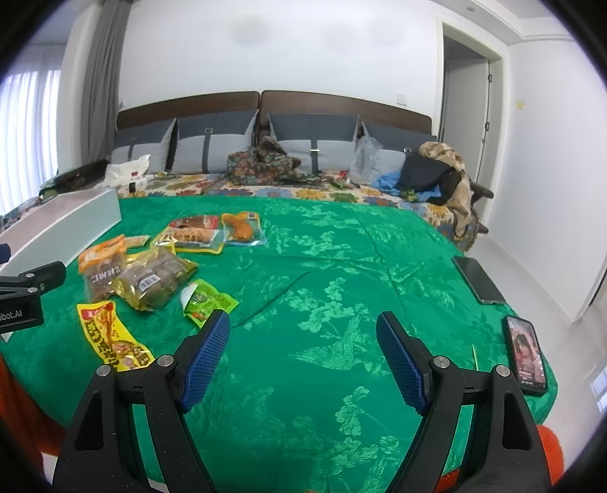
(1) How far into the scene is the surface at (420,350), counting from the camera?
Options: 0.078 m | 0.044 m
Solution: 0.078 m
(2) Tell me the distance between the surface at (299,254) and the surface at (297,277).
Options: 0.071 m | 0.099 m
Solution: 0.071 m
(3) Using depth, how far is the surface at (420,350) from the surface at (296,291)?
Options: 0.262 m | 0.092 m | 0.155 m | 0.442 m
Solution: 0.262 m
